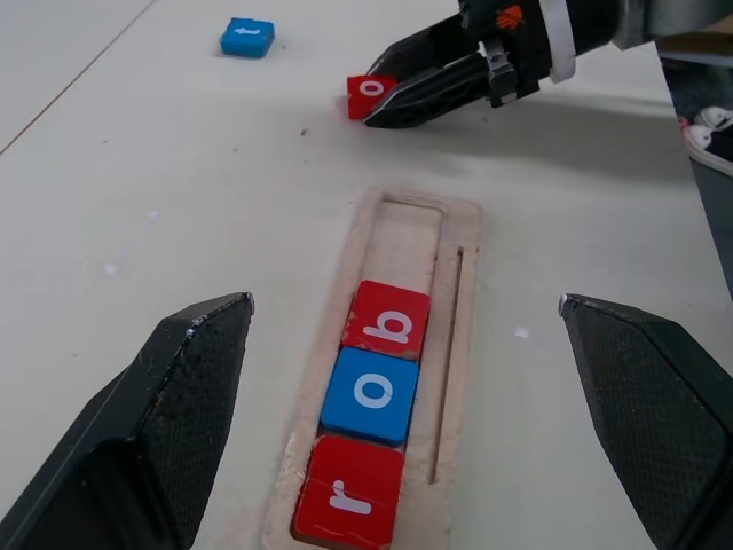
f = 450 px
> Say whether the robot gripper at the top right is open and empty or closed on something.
It is closed on a small red block.
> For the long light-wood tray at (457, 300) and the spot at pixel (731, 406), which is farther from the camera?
The long light-wood tray at (457, 300)
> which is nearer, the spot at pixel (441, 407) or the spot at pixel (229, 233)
The spot at pixel (441, 407)
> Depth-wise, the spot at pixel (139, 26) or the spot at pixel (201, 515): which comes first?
The spot at pixel (201, 515)
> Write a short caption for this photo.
Robot grippers spelling with letter blocks
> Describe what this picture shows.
A robot gripper at the top right holds a red letter block above a white table, where a wooden tray holds blocks reading r, o and b and a blue block lies farther off, with another gripper's black fingers at the photo's edges.
